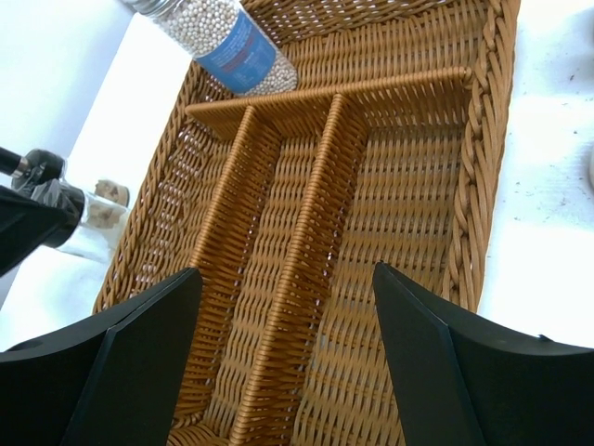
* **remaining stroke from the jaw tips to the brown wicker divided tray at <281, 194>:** 14.3 cm
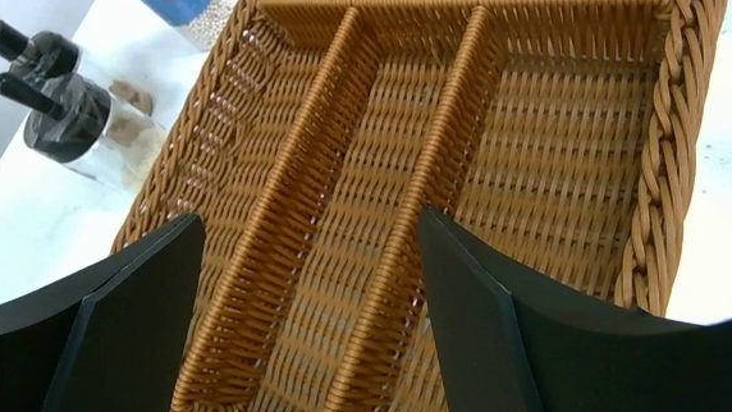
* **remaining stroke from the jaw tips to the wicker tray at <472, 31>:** 13.7 cm
